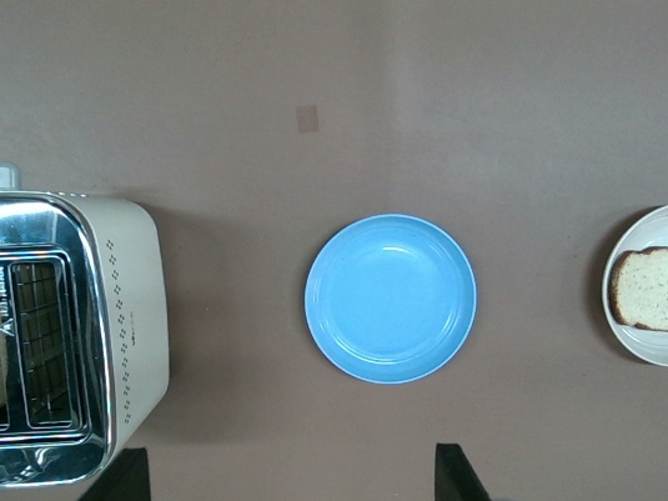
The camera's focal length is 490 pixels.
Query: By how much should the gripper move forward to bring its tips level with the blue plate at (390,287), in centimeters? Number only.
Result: 40.9
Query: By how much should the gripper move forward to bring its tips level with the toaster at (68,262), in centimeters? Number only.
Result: 22.6
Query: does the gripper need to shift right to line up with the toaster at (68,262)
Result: no
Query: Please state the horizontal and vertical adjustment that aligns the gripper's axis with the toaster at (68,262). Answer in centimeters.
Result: 19.7 to the left, then 5.1 up
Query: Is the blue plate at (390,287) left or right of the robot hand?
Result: right
